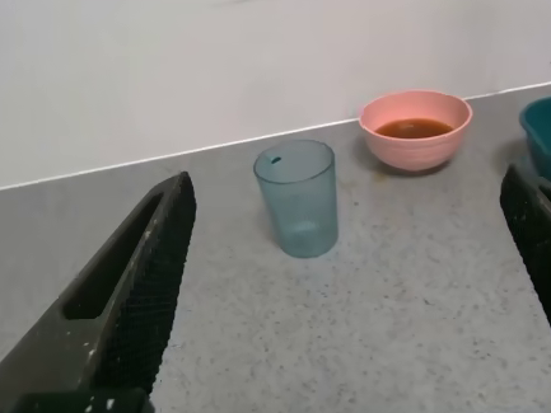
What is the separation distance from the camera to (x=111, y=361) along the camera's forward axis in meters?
0.074

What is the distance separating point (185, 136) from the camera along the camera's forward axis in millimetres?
712

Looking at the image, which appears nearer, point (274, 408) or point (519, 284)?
point (274, 408)

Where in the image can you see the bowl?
(416,130)

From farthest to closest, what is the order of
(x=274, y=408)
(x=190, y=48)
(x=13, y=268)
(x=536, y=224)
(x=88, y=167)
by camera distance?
(x=88, y=167) → (x=190, y=48) → (x=13, y=268) → (x=274, y=408) → (x=536, y=224)

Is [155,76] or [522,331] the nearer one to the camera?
[522,331]

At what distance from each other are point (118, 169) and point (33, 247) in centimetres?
19.0

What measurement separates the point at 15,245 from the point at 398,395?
53.9 centimetres

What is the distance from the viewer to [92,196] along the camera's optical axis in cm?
66.6

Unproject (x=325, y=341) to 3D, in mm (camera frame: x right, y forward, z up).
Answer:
(46, 371, -122)

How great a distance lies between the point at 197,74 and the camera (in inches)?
25.73

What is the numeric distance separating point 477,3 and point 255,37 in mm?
349

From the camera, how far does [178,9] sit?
60.1 centimetres

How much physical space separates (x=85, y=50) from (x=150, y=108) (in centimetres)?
12.0

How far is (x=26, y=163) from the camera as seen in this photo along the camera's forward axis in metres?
0.728

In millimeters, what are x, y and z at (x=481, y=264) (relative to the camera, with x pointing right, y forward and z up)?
(210, 399, -60)

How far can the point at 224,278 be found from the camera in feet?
1.515

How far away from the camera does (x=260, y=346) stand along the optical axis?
1.256 feet
